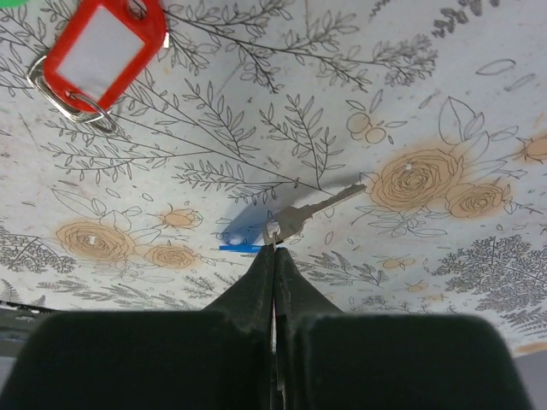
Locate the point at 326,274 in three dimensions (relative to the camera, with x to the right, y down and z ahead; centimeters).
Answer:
(3.4, 4.4, 22.4)

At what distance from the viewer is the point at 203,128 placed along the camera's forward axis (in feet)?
0.42

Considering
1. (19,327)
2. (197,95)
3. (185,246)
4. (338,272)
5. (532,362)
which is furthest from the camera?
(532,362)

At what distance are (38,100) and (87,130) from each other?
1.8 cm

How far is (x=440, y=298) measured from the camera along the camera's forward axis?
26.3 cm

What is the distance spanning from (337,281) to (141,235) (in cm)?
13.1

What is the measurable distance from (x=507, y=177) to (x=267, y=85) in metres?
0.12

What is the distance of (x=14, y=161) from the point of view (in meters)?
0.14

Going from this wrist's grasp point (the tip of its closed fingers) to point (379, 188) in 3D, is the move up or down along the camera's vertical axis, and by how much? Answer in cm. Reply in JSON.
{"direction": "up", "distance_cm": 2.8}

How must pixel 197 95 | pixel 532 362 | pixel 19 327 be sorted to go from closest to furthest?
pixel 197 95, pixel 19 327, pixel 532 362

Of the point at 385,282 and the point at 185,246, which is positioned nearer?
the point at 185,246

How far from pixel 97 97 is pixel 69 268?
5.35 inches

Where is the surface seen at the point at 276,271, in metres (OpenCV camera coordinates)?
(0.000, 0.020, 0.108)

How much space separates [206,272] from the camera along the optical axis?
0.704 ft

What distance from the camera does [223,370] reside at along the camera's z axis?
0.04m

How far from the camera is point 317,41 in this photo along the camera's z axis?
105 millimetres

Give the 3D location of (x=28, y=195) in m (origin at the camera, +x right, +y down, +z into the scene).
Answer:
(-0.115, -0.006, 0.153)

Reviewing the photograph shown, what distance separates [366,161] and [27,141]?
0.452ft

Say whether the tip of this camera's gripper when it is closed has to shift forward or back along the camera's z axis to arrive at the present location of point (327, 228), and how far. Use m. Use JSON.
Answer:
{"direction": "forward", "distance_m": 0.034}

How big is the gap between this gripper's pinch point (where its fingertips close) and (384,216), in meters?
0.07

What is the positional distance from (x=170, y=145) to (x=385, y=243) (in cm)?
13.2

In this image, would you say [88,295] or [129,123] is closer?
[129,123]

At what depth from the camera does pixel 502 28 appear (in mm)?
104

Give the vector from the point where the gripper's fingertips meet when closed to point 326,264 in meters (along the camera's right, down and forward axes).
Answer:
(0.032, 0.017, 0.064)

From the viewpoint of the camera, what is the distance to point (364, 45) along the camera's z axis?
0.351 feet

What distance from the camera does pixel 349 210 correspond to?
0.17m

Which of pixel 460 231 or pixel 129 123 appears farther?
pixel 460 231
